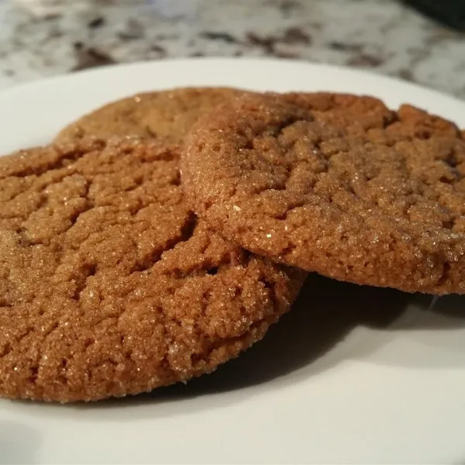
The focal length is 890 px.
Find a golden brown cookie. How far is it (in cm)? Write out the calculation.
Location: (149, 114)
Opposite edges: (58, 134), (239, 92)
Apparent size = sqrt((239 - 58)^2 + (134 - 92)^2) = 186 px
Physical size ≈ 5.3 cm
Depth = focal length * physical size / apparent size = 890 * 5.3 / 186 = 25.4 cm
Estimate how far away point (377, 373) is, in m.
0.20
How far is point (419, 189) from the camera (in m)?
0.22
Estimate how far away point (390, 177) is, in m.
0.22
